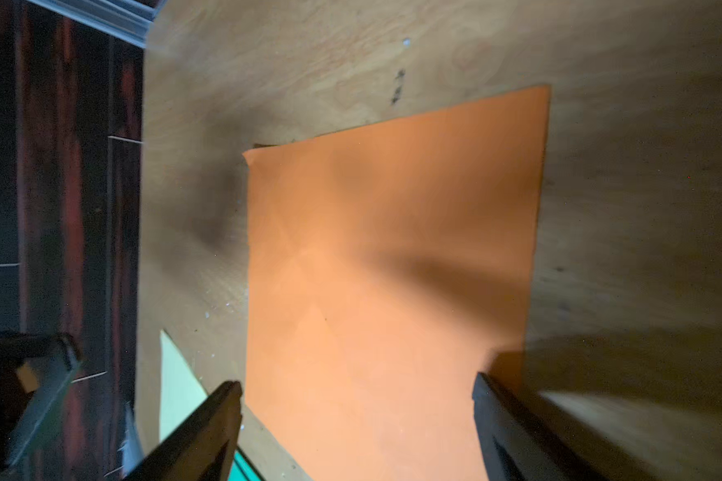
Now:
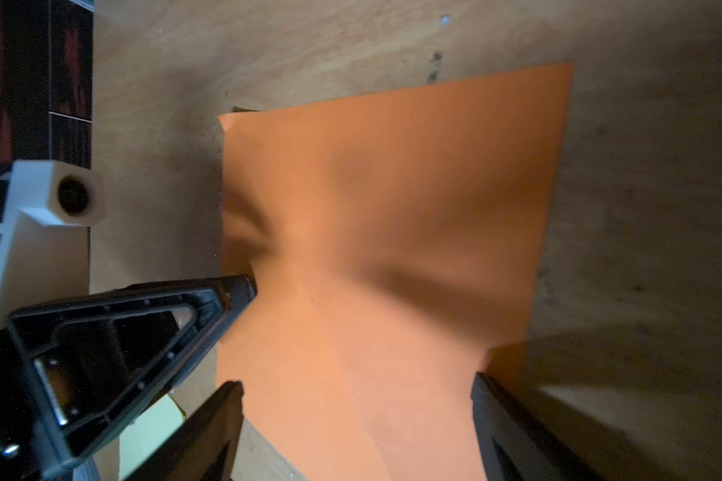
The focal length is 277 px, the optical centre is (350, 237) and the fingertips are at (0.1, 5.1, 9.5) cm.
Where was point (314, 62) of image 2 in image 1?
[309, 83]
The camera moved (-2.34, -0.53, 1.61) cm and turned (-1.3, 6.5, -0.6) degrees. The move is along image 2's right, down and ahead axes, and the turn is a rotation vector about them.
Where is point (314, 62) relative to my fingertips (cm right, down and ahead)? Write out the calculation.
In image 1: (309, 83)
Lens distortion: small
Corrected for the turn = (309, 83) rotated by (1.3, -6.5, 0.6) degrees = (277, 70)
Parallax in x = 277 - 314 = -37 px
Pixels from centre = 277 - 350 = -73 px
Depth = (focal length * move right - pixels from centre * move ahead) / parallax = (277 * (-2.34) - (-73) * 1.61) / (-37) = (-648.18 - (-117.53)) / (-37) = -530.65 / (-37) = 14.3 cm
Right of the camera: about -1.8 cm
Down from the camera: about -8.4 cm
From the fingertips = (right, down, depth) - fingertips = (-1.8, -8.4, 14.3) - (0.1, 5.1, 9.5) = (-1.9, -13.5, 4.8) cm
Between the fingers? no
